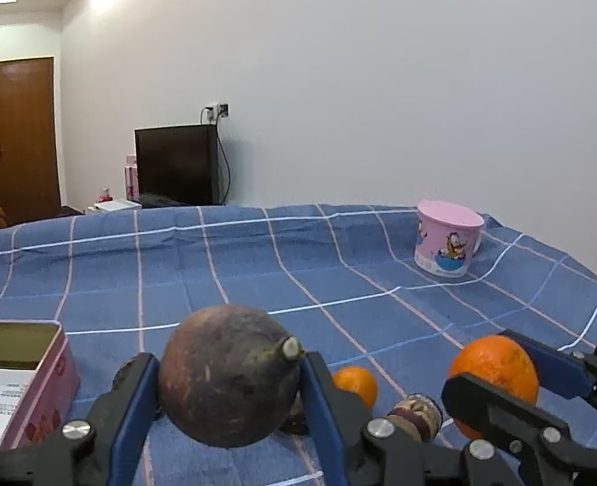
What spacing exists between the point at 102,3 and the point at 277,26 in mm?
2240

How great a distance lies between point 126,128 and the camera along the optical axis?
2399 millimetres

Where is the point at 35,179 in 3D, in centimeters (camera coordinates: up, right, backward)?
(83.9, -307.0, -331.4)

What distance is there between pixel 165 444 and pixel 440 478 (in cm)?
16.7

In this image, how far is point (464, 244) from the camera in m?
0.452

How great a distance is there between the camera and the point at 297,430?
19.2 centimetres

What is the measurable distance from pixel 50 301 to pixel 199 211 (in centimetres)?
23.2

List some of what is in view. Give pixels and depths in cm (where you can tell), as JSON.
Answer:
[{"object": "small orange", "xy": [356, 385]}, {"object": "dark purple-brown round fruit", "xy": [225, 376], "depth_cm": 9.2}, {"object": "tin", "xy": [48, 400], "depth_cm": 15.3}]

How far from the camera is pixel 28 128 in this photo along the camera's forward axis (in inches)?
122.06

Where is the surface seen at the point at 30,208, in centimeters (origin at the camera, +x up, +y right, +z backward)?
(48.6, -314.8, -331.6)

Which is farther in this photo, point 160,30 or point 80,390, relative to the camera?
point 160,30

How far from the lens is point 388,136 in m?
1.211

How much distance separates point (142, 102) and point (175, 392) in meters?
2.548

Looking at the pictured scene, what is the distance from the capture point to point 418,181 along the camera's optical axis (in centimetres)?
117.5

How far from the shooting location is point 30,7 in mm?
2585

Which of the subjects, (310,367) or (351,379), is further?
(351,379)

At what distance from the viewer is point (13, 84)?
2.806m

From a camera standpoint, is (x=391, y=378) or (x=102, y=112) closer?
(x=391, y=378)
